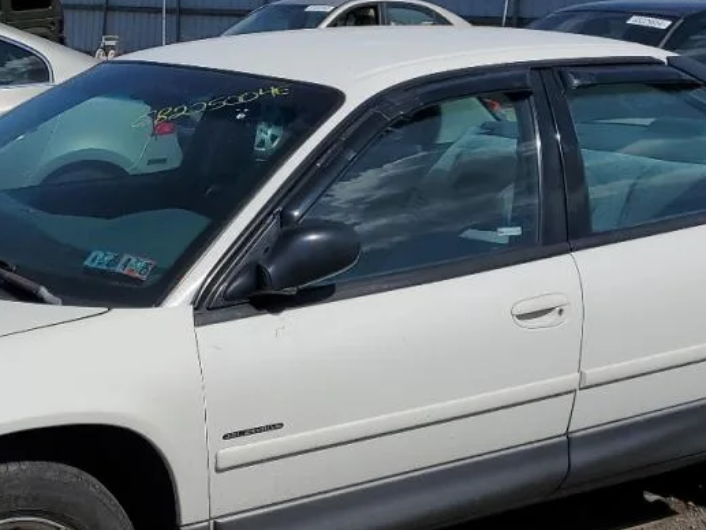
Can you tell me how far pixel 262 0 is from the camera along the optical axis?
24.7m

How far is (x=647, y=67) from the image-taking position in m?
4.68

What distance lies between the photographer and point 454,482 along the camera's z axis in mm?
3932

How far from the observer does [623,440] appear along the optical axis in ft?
14.2

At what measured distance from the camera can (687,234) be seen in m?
4.46

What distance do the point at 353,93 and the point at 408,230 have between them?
401 millimetres

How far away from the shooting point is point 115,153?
4020mm

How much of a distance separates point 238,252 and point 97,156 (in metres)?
0.77

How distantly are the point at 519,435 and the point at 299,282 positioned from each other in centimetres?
97

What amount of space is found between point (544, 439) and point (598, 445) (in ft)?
0.79

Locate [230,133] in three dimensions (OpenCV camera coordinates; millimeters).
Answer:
(-342, -362, 3872)

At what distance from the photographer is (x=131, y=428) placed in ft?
10.6

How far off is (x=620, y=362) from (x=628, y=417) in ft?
0.65

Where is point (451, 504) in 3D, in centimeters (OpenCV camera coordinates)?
(28, 68, 394)

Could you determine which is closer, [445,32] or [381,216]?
[381,216]

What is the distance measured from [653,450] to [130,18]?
24.1m

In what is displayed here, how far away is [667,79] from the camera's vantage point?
4731mm

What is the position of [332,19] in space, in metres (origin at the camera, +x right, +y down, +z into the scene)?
(-0.24, -2.49, 14.62)

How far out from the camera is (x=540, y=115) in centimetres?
426
